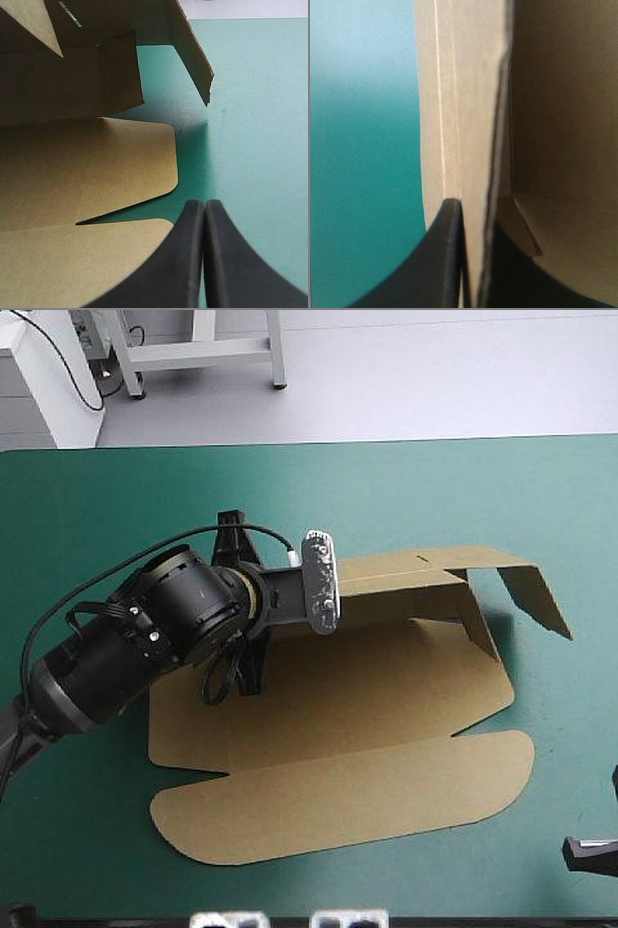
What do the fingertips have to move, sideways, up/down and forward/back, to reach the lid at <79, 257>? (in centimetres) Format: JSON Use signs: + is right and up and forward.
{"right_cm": -10.7, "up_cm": -12.2, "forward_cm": 12.1}
